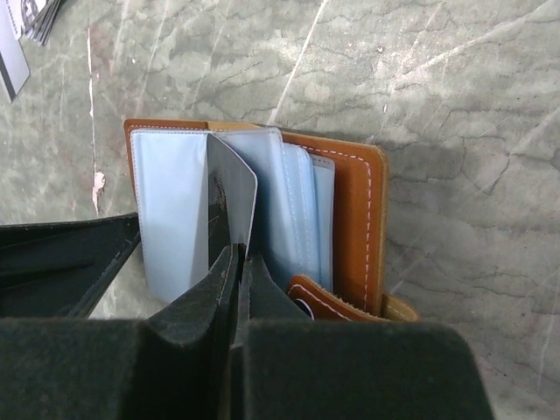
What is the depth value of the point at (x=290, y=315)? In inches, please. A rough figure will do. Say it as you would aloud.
three inches
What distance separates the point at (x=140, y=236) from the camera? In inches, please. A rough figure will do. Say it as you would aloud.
eight inches
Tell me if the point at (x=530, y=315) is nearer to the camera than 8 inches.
yes
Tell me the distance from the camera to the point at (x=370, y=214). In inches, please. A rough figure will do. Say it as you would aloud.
four inches
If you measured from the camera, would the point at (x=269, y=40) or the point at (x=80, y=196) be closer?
the point at (x=269, y=40)
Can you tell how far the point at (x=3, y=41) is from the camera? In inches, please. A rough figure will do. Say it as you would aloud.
eleven inches
